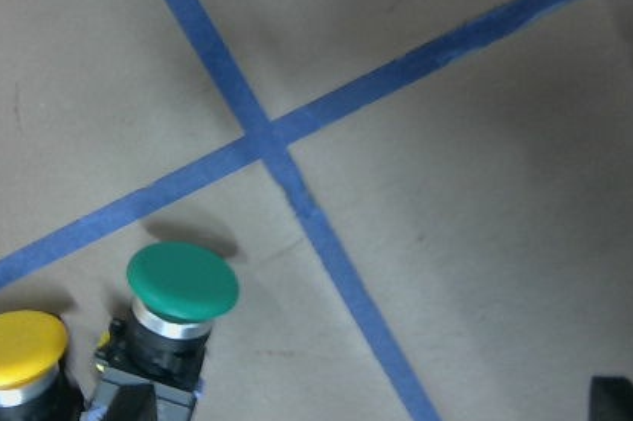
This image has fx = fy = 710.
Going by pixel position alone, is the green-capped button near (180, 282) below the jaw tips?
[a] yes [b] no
b
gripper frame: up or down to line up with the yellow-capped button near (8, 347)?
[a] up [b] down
b
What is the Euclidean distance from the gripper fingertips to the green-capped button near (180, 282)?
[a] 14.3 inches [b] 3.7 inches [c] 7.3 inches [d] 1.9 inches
b
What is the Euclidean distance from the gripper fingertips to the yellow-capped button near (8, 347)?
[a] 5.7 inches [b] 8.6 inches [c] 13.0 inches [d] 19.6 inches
a
